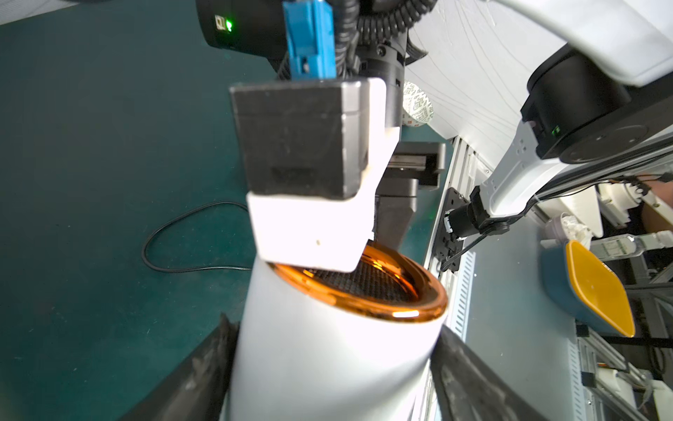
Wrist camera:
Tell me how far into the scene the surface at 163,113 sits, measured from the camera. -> That's 36.3 cm.
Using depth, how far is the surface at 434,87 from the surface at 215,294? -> ~69.9 cm
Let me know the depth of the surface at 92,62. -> Approximately 34.5 cm.
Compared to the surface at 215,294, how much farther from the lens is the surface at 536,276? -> The surface at 536,276 is farther by 32.5 cm.
